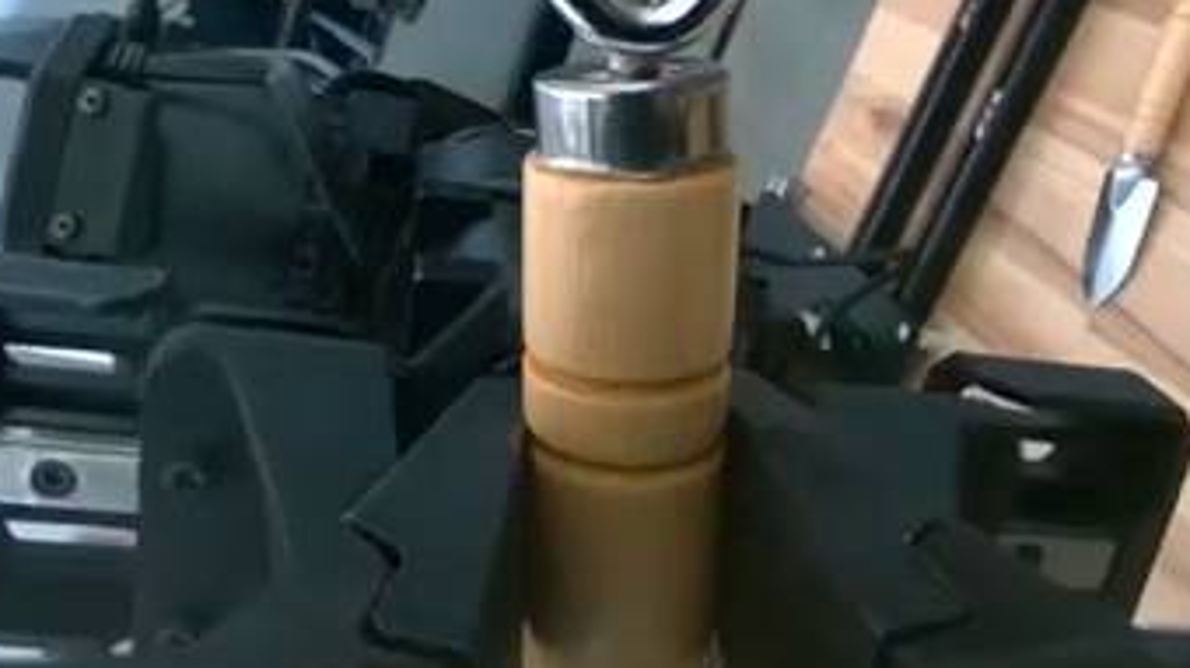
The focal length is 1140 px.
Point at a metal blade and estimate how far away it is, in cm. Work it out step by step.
Location: (1132, 190)
Endpoints: (1092, 306), (1141, 160)
Apparent size = sqrt((1141 - 1092)^2 + (306 - 160)^2) = 154 px
Physical size: about 7.4 cm
Distance from the camera = focal length * physical size / apparent size = 1140 * 7.4 / 154 = 54.8 cm
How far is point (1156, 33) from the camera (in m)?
0.56
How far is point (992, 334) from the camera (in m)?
0.61
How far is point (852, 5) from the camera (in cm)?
232.3
